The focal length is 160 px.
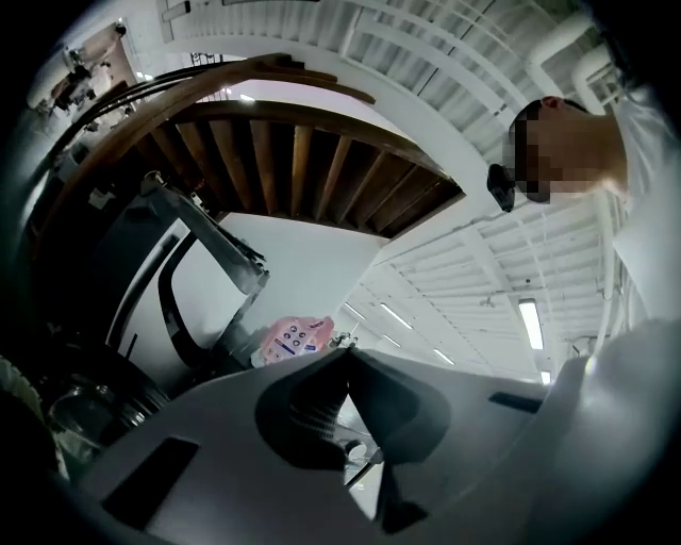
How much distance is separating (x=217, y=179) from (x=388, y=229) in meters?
2.030

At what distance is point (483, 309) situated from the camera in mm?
2051

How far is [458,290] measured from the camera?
2.176 metres

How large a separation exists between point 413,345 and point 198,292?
669.4cm

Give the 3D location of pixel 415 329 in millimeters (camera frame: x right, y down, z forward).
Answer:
(2268, 1805, 4636)

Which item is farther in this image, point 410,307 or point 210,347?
point 410,307

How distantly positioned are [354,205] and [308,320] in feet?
4.912

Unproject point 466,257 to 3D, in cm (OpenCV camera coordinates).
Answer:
(148.1, -17.8, 165.1)

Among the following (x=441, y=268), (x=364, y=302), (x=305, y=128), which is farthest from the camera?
(x=364, y=302)

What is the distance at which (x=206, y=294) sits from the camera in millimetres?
454

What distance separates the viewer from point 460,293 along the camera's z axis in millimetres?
2194

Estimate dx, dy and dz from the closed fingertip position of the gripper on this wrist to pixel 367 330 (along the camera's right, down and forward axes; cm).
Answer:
(108.7, 256.0, 676.8)

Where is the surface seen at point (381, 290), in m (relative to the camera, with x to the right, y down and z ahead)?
(0.954, 0.451, 3.912)

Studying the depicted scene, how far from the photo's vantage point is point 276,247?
174.8 centimetres

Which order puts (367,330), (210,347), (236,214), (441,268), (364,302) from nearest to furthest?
(210,347) → (236,214) → (441,268) → (364,302) → (367,330)

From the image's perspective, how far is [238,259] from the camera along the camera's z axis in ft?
1.823

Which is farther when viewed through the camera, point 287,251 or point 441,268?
point 441,268

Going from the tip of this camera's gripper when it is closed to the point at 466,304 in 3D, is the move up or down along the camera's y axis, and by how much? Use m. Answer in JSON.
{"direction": "down", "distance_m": 0.504}

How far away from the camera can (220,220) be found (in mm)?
1600

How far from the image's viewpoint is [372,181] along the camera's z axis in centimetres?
127.9

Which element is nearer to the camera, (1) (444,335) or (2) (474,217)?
(2) (474,217)

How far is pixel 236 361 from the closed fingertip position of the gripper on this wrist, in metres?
0.403

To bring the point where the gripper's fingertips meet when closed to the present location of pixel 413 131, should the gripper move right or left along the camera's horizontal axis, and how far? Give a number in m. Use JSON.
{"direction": "right", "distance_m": 0.472}

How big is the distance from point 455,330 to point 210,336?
13.808 feet

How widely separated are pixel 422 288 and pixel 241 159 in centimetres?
320.1

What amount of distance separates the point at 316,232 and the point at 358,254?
0.595 m

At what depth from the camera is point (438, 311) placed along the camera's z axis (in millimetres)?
3020
